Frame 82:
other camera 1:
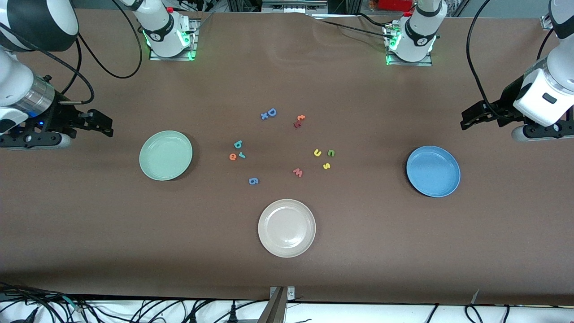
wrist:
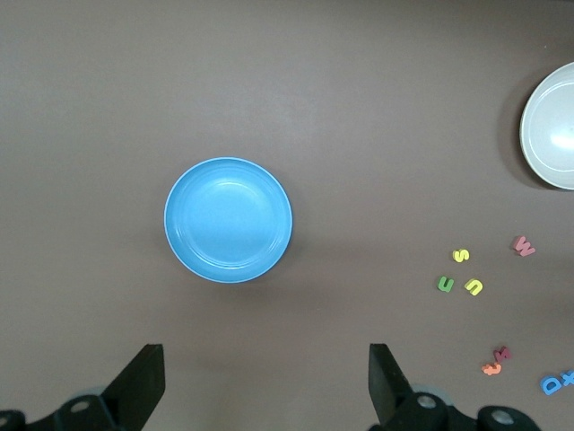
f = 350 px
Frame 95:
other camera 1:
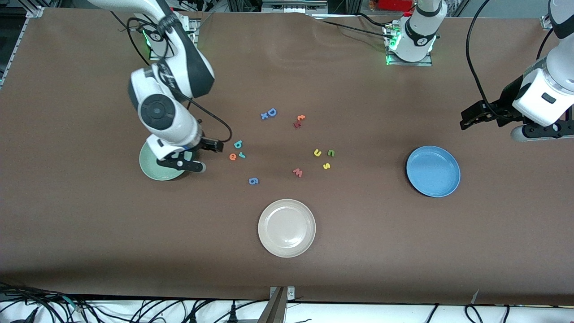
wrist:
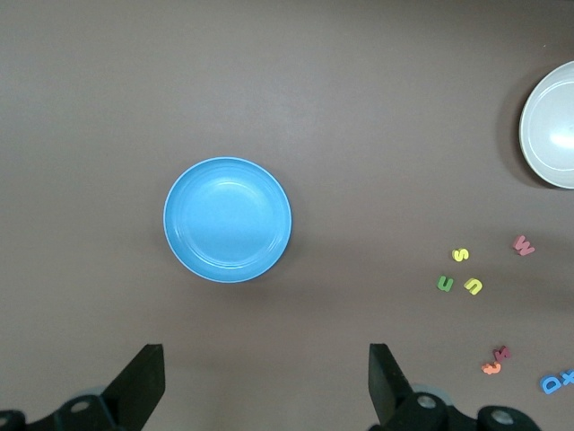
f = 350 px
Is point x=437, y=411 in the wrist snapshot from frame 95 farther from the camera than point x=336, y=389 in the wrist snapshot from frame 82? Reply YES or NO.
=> NO
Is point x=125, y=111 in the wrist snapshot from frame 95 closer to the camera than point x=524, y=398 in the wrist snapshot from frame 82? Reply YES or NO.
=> YES
